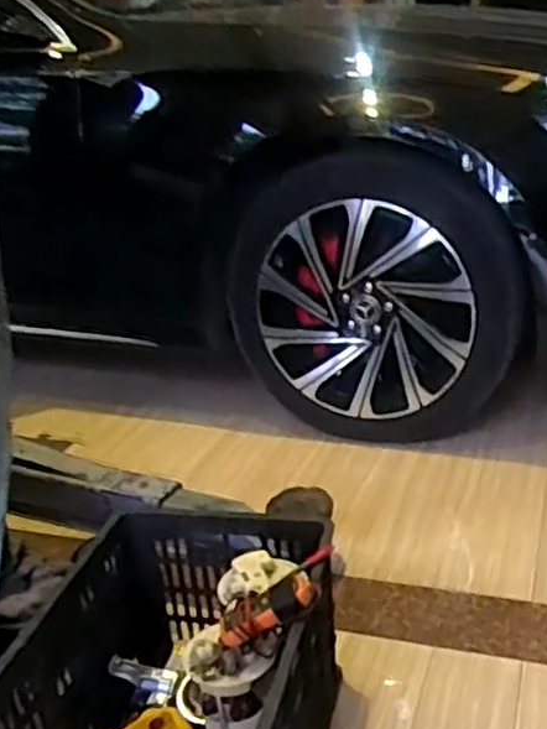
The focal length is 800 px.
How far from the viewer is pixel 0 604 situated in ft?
3.551

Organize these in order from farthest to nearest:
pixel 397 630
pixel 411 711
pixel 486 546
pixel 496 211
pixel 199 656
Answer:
pixel 496 211 → pixel 486 546 → pixel 397 630 → pixel 411 711 → pixel 199 656

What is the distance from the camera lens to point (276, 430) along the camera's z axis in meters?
2.137

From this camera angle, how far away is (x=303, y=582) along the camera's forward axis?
968 mm

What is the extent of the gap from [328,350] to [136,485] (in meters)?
0.583

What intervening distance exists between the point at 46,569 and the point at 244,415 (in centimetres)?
98.8

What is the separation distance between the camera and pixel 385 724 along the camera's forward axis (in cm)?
111.7

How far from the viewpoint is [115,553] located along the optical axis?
115.8 centimetres

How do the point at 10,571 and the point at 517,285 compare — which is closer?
the point at 10,571

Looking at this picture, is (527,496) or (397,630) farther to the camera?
(527,496)

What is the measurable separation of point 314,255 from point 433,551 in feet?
2.371

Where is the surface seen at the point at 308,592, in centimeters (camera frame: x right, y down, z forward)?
(4.3, 27.7, 95.3)

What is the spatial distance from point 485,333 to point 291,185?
0.552 meters

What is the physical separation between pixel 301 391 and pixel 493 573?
720 mm

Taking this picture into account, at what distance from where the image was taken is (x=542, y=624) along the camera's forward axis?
1285 millimetres

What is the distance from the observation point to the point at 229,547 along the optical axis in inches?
46.47

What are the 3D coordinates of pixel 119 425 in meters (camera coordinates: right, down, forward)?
(-0.416, 0.166, 2.161)

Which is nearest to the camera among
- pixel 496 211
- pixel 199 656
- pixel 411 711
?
pixel 199 656

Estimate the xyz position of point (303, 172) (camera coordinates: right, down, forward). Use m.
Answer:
(0.070, -0.434, 1.849)

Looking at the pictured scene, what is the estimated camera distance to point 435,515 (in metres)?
1.623

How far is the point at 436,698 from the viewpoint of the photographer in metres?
1.162

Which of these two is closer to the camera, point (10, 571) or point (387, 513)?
point (10, 571)

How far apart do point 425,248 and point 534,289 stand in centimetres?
25.2
